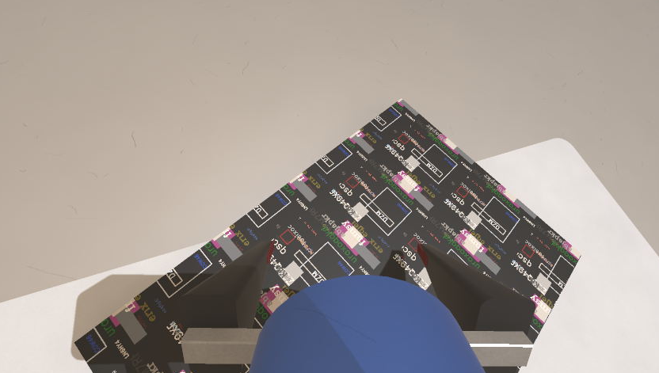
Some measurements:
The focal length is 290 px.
[INFO] estimated depth of the book at (352,234) (centimeters): 17.0
[INFO] depth to the point at (461,246) (centimeters): 17.8
[INFO] the point at (100,38) distance from viewpoint (centimeters): 21.9
[INFO] nearest pick (the point at (23,51), the point at (44,157)): point at (44,157)
[INFO] the point at (241,92) camera range (centimeters): 21.8
[INFO] the point at (23,51) to the book at (352,234) straight line (centimeters): 26.3
[INFO] deeper object, the point at (356,222) vs the point at (653,162): point at (653,162)
